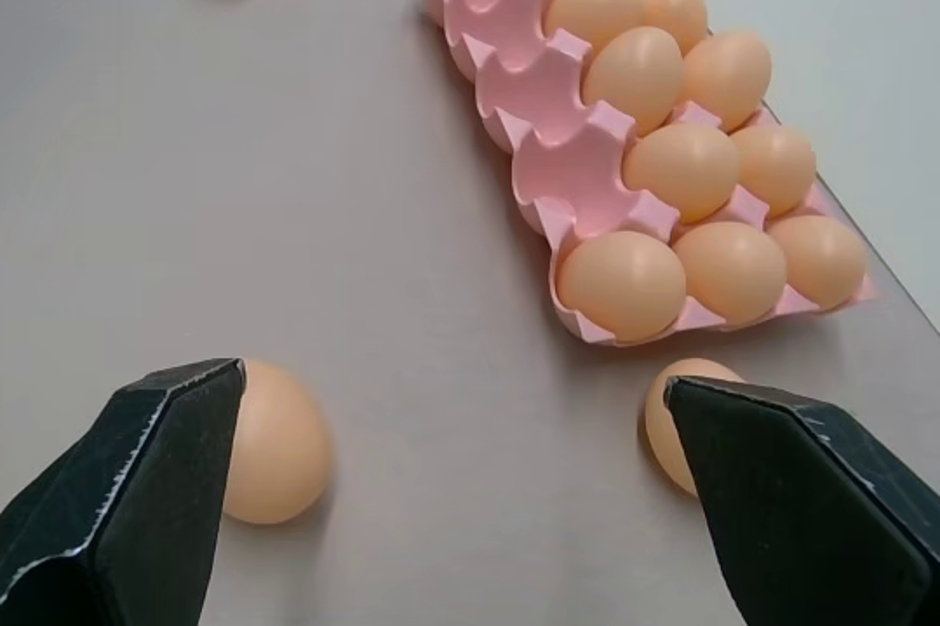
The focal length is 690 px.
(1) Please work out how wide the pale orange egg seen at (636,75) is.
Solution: approx. 37 millimetres
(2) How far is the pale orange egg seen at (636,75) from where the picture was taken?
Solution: approx. 282 millimetres
